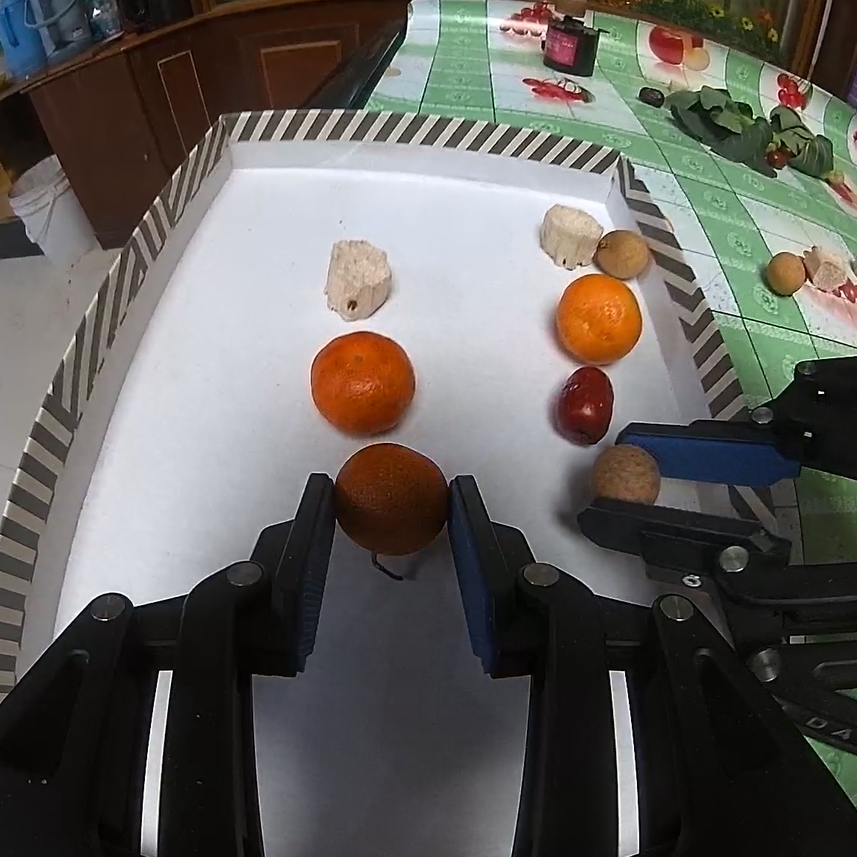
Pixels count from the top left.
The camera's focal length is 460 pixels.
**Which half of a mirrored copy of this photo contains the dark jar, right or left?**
left

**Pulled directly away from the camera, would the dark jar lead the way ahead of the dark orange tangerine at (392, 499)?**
yes

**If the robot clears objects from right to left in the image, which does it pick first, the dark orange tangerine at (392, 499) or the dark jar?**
the dark jar

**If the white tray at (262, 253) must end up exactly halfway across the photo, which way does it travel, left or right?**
right

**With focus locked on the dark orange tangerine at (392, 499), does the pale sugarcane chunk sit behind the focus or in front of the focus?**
behind the focus

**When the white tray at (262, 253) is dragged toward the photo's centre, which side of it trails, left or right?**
left

